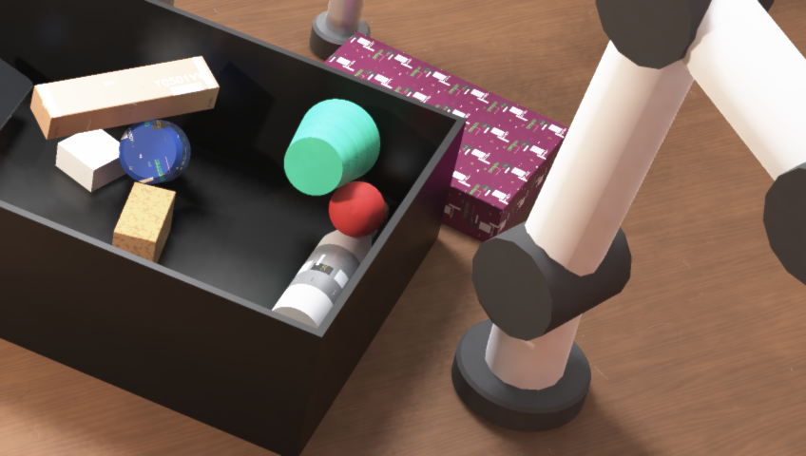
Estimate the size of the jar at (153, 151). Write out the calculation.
True size ≈ 8.0 cm
Endpoints: (119, 151), (190, 151)
Size in pixels = 190 − 119 = 71 px
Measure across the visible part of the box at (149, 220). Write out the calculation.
True size ≈ 5.6 cm
Endpoints: (123, 210), (170, 229)
Size in pixels = √((170 − 123)² + (229 − 210)²) = 51 px
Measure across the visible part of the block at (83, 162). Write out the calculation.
True size ≈ 6.7 cm
Endpoints: (65, 172), (119, 145)
Size in pixels = √((119 − 65)² + (172 − 145)²) = 60 px
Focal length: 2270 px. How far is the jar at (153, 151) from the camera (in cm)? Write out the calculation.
Depth = focal length × true size ÷ size in pixels = 2270 × 8.0 ÷ 71 = 255.8 cm
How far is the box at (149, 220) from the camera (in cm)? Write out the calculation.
Depth = focal length × true size ÷ size in pixels = 2270 × 5.6 ÷ 51 = 249.3 cm
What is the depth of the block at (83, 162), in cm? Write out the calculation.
Depth = focal length × true size ÷ size in pixels = 2270 × 6.7 ÷ 60 = 253.5 cm
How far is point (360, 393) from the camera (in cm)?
233.2
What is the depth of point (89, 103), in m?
2.380
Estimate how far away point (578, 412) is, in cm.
235.8
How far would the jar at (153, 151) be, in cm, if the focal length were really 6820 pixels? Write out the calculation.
Depth = focal length × true size ÷ size in pixels = 6820 × 8.0 ÷ 71 = 768.5 cm
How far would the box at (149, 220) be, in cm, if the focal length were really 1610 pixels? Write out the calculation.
Depth = focal length × true size ÷ size in pixels = 1610 × 5.6 ÷ 51 = 176.8 cm
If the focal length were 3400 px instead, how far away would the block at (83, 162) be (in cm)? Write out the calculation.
Depth = focal length × true size ÷ size in pixels = 3400 × 6.7 ÷ 60 = 379.7 cm
